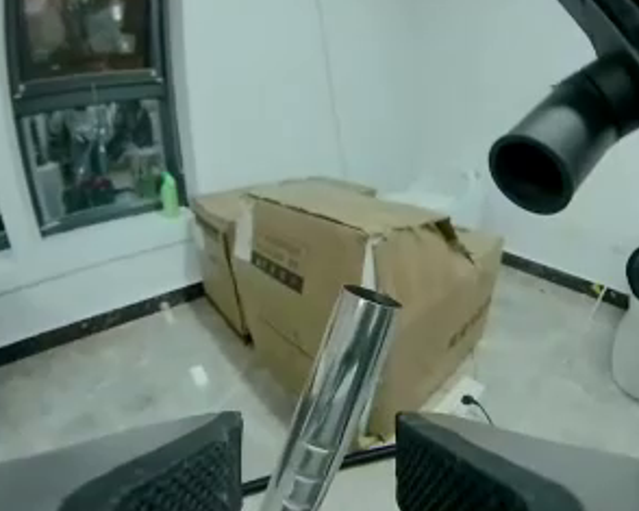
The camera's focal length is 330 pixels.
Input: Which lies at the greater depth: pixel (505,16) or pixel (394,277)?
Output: Pixel (505,16).
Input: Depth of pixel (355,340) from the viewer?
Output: 141 mm.
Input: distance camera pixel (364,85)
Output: 1839 mm.
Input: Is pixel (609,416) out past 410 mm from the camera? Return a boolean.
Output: True
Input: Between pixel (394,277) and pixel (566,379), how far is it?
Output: 965 mm.
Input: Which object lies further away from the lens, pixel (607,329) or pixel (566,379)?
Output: Pixel (607,329).
